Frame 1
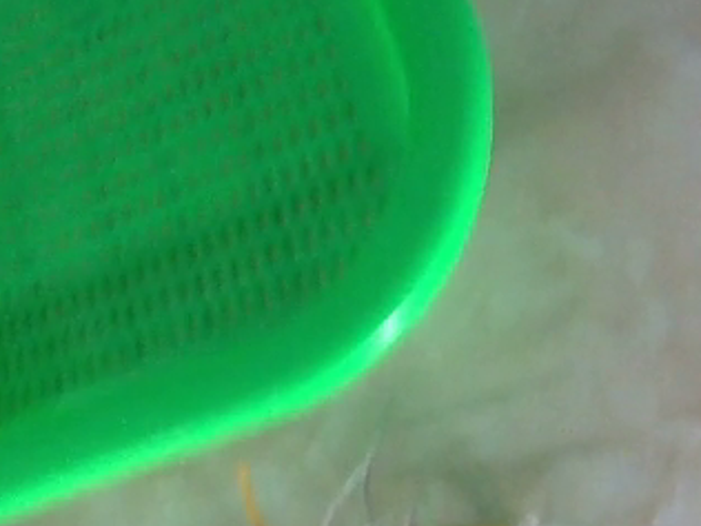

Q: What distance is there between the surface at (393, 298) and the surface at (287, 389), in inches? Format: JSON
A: {"answer_in": 1.1}
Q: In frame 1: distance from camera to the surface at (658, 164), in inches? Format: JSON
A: {"answer_in": 9.8}
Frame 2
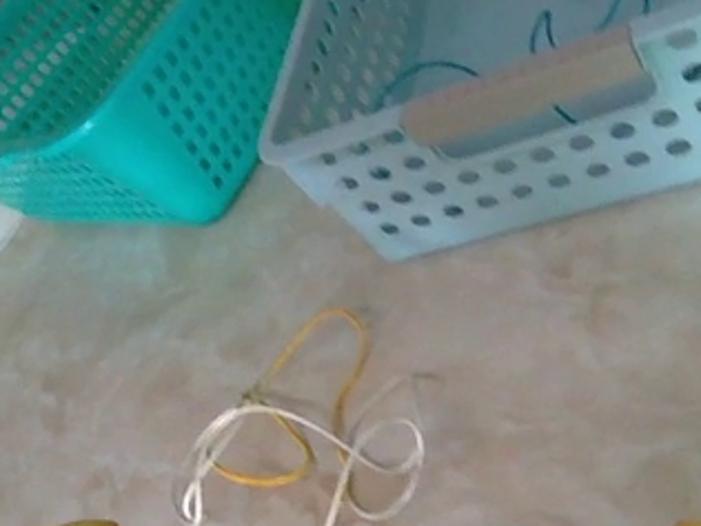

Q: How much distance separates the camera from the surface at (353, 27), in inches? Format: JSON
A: {"answer_in": 16.2}
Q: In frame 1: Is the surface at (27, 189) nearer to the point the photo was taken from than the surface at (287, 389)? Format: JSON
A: {"answer": false}
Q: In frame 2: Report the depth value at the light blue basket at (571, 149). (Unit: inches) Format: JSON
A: {"answer_in": 11.9}
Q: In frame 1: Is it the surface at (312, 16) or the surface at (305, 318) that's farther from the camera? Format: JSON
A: {"answer": "surface at (312, 16)"}
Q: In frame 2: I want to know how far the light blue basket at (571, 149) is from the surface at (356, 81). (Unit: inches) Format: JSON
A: {"answer_in": 5.1}
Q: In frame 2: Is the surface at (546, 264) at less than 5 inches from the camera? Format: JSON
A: {"answer": false}
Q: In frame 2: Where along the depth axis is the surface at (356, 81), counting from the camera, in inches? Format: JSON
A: {"answer_in": 15.7}
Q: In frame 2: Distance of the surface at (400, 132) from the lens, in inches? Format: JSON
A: {"answer_in": 11.6}
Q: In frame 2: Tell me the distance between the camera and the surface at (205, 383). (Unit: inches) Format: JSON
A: {"answer_in": 15.8}
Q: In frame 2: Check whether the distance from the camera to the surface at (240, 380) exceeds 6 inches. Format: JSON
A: {"answer": true}
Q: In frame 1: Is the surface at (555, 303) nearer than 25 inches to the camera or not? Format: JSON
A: {"answer": true}
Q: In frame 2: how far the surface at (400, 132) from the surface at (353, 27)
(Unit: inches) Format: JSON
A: {"answer_in": 5.4}
